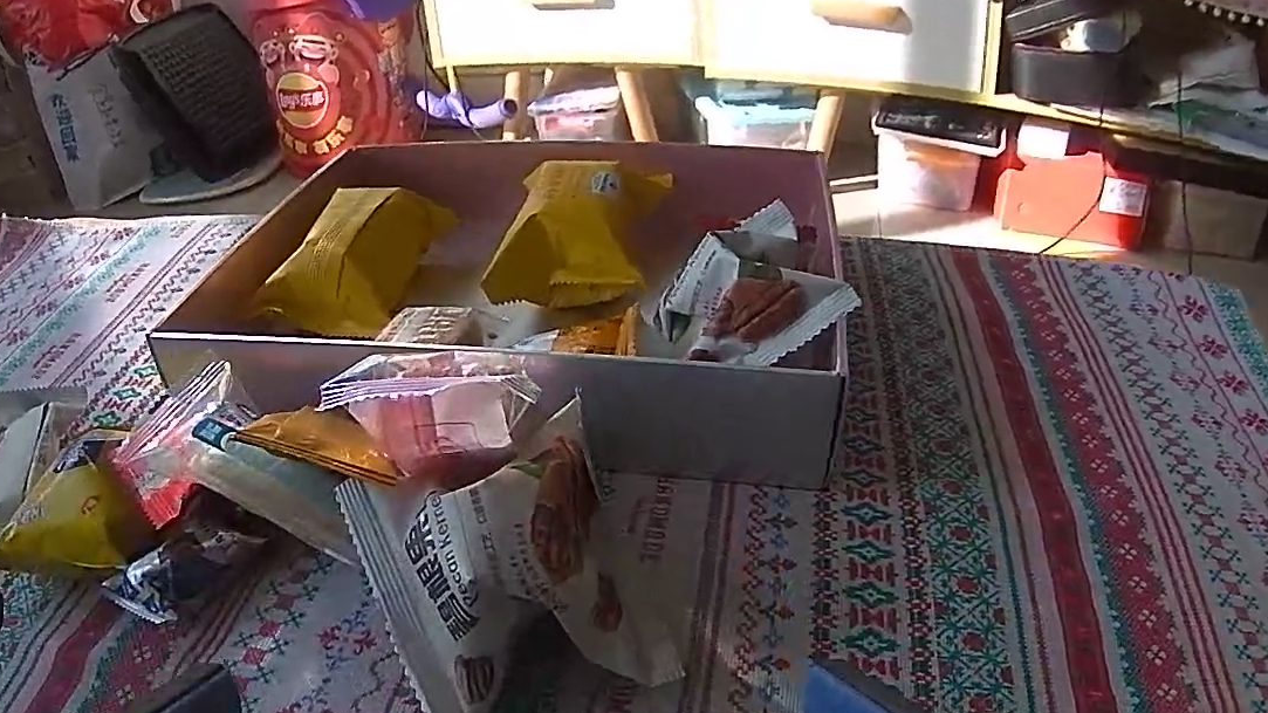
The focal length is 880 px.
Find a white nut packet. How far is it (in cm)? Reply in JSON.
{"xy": [459, 567], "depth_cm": 19.8}
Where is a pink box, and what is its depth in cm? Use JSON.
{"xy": [680, 418], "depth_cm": 26.7}
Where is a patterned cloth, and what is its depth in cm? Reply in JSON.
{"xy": [1077, 519], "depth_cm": 24.6}
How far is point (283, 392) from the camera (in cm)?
30.6
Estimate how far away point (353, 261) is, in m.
0.35
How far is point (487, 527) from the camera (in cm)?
20.0
